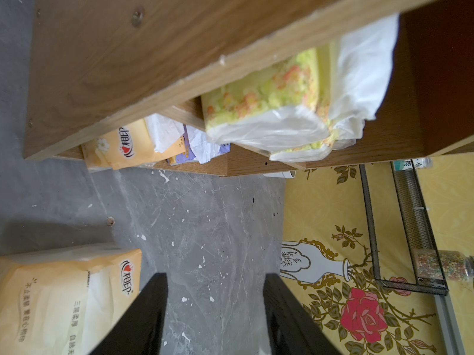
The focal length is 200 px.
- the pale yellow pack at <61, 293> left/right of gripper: left
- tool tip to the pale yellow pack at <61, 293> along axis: 3 centimetres
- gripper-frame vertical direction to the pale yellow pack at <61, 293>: down
